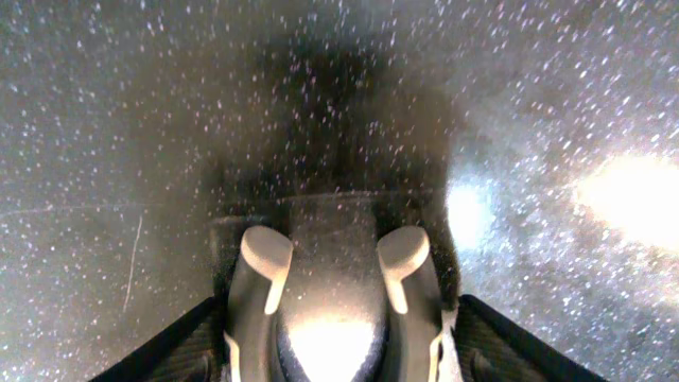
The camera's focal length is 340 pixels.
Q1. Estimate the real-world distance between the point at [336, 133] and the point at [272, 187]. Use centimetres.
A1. 2.1cm

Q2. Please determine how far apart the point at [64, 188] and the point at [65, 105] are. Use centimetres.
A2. 2.1cm

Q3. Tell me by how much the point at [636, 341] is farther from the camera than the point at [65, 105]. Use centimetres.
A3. 3.0cm

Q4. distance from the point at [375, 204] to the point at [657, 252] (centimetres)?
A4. 8.4cm

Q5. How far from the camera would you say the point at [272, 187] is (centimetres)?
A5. 8.6cm

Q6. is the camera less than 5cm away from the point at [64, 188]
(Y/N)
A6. N

